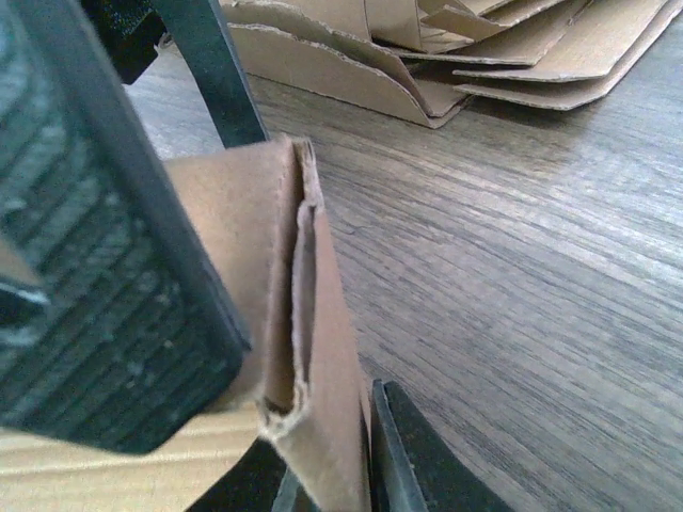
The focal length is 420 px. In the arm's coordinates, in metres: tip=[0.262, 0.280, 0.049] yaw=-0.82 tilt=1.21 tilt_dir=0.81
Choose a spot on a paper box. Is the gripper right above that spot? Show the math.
Paper box: at (252, 197)
Going straight down, the gripper lands at: (346, 406)
Error right in the picture ≈ -0.006 m
Error up in the picture ≈ 0.010 m
Picture right, in the arm's axes = (cos(yaw), sin(yaw)) = (cos(-0.82), sin(-0.82)) = (0.682, -0.731)
Picture up, in the arm's axes = (-sin(yaw), cos(yaw)) = (0.731, 0.682)
Move = error right × picture right + error up × picture up = -0.006 × (0.682, -0.731) + 0.010 × (0.731, 0.682) = (0.003, 0.011) m
Target = tip + move = (0.262, 0.280) + (0.003, 0.011) = (0.265, 0.291) m
Distance to move = √(0.003² + 0.011²) = 0.011 m
Lined up (within 0.02 m)? 0.011 < 0.02, so yes
